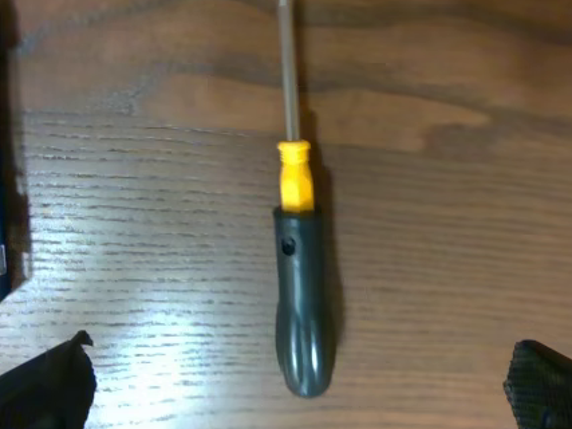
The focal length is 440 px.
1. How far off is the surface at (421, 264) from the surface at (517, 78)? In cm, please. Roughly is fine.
Roughly 8 centimeters
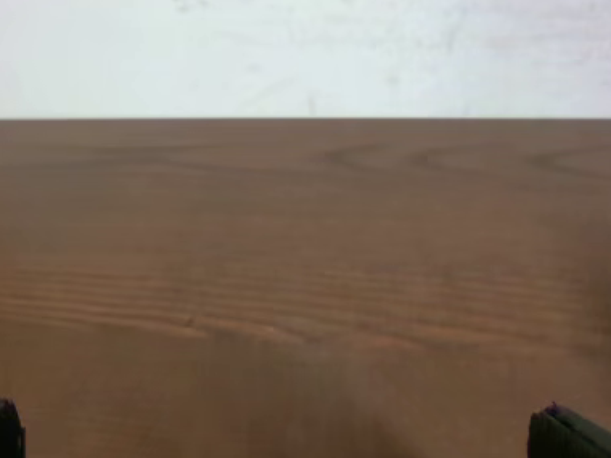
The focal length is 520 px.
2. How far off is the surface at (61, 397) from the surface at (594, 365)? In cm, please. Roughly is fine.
Roughly 31 centimeters
